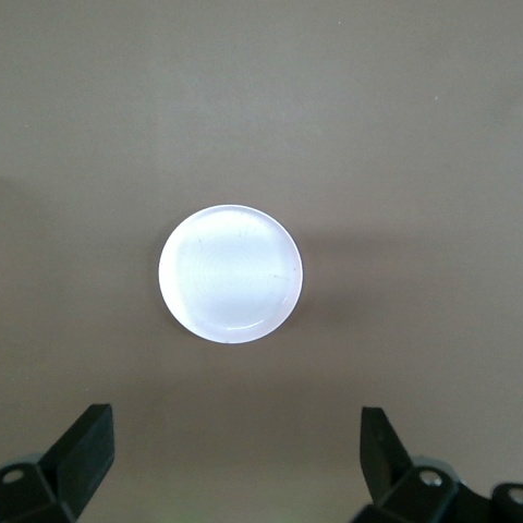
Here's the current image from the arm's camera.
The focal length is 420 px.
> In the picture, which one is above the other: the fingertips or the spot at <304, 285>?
the spot at <304, 285>
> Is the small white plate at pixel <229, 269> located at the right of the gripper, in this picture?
no
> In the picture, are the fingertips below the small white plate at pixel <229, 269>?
yes
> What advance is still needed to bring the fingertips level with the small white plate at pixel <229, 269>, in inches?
roughly 15.7 in
